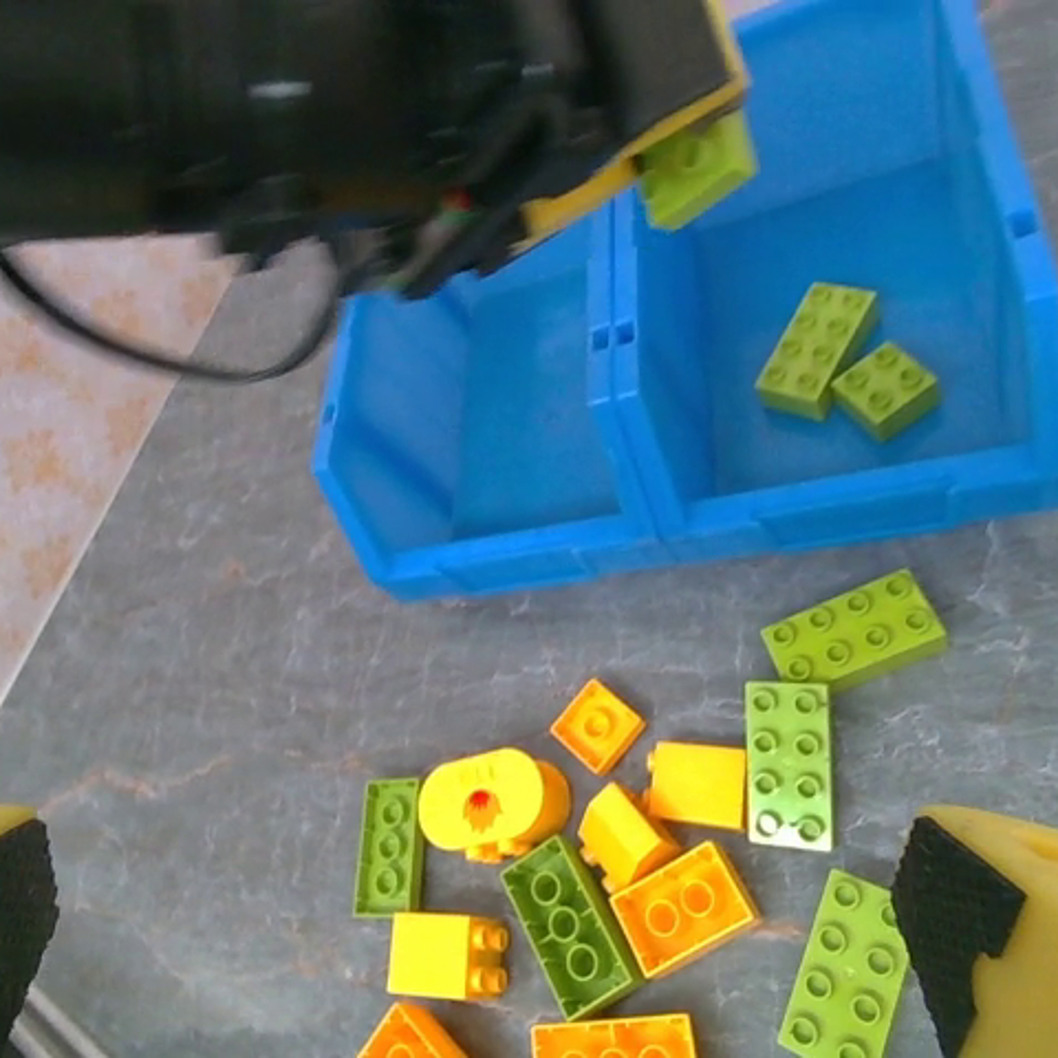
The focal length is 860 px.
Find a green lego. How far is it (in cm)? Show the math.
Location: (873, 629)
Edges: (779, 671), (931, 606)
Span in pixels = sqrt((931 - 779)**2 + (671 - 606)**2) = 165 px
Physical span ~ 6.4 cm
Depth = focal length * physical span / span in pixels = 860 * 6.4 / 165 = 33.4 cm
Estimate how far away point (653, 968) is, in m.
0.329
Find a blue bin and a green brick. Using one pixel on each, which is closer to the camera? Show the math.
Blue bin: pixel (545, 424), depth ~ 49.7 cm
Green brick: pixel (560, 904), depth ~ 36.0 cm
Compare the depths: 36.0 < 49.7
Closer to the camera: green brick
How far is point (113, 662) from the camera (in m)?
0.600
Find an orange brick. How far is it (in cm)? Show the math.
Location: (693, 904)
Edges: (629, 942), (739, 878)
Span in pixels = sqrt((739 - 629)**2 + (942 - 878)**2) = 127 px
Physical span ~ 5.1 cm
Depth = focal length * physical span / span in pixels = 860 * 5.1 / 127 = 34.5 cm
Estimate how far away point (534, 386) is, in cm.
51.4
